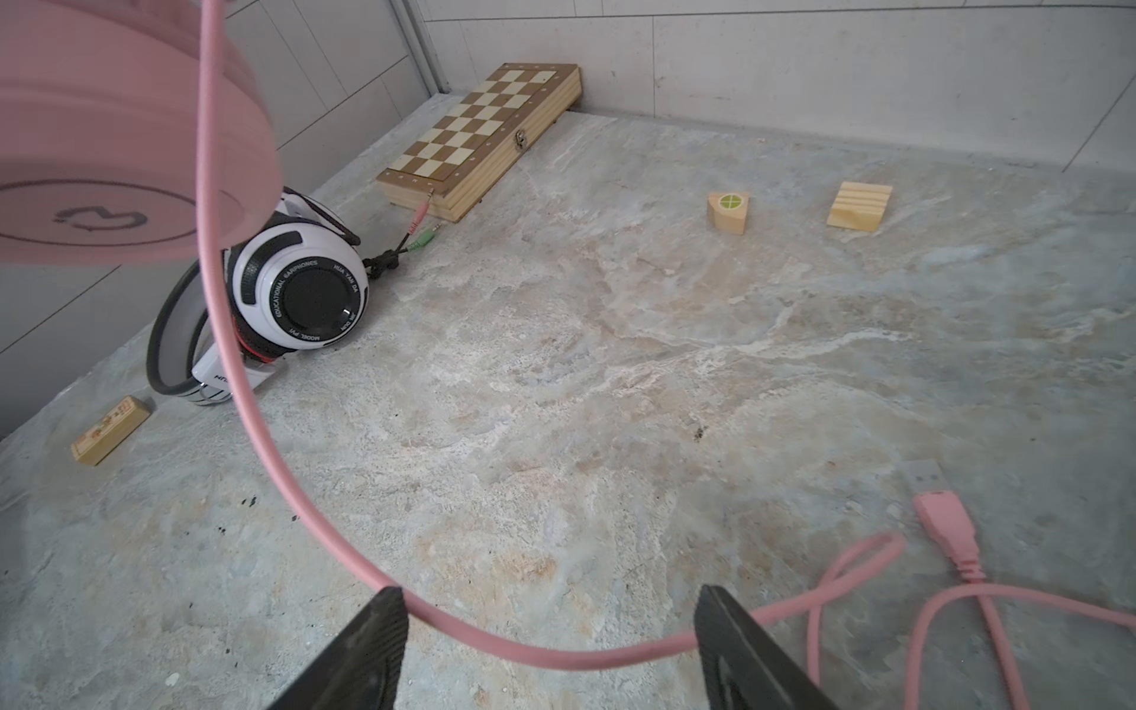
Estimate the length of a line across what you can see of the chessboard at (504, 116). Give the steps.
Real size ≈ 24.7 cm
Edges: (408, 207), (559, 64)
Size in the image = √((559 − 408)² + (207 − 64)²) = 208 px
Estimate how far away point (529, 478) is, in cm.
24.9
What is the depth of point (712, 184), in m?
0.345
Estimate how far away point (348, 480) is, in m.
0.285
